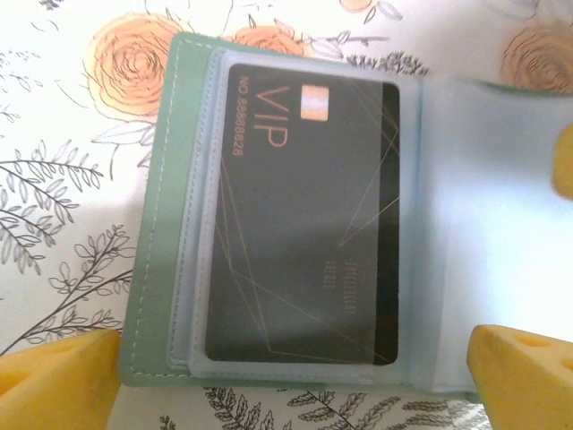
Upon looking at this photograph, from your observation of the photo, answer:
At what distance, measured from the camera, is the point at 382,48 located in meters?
0.125

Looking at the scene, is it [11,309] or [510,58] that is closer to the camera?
[11,309]

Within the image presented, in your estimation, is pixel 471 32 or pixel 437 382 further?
pixel 471 32

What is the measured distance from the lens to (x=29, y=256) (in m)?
0.106

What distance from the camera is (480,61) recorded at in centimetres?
12.7

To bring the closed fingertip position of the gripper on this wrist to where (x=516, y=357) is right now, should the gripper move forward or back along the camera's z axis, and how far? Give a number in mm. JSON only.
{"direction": "back", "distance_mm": 19}

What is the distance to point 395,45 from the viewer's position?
12.5 centimetres

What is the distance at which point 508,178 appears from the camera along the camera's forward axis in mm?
106

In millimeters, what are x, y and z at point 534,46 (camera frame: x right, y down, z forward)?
(91, -63, 129)

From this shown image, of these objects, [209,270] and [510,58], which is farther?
[510,58]

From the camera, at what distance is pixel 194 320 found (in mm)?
95

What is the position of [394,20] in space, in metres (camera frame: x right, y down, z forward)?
(0.039, -0.072, 0.127)

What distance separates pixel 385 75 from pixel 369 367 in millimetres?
91

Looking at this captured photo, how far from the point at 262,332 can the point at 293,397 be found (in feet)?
0.084

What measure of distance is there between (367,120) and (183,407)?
10.2 cm

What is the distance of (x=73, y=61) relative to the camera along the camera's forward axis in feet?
0.384

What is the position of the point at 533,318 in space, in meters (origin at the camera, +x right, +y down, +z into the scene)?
(0.073, 0.031, 0.103)

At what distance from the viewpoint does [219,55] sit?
10.7cm

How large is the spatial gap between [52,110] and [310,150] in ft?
0.284

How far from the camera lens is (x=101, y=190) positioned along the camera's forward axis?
11.1 centimetres

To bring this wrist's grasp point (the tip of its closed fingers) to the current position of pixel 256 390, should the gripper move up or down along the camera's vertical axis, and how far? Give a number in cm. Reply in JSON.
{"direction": "down", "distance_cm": 1.8}

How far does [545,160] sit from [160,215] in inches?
4.70

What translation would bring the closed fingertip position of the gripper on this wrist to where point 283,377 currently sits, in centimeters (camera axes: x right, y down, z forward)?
(-0.4, 1.0, 0.2)

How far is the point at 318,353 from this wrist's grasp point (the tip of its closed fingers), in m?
0.008
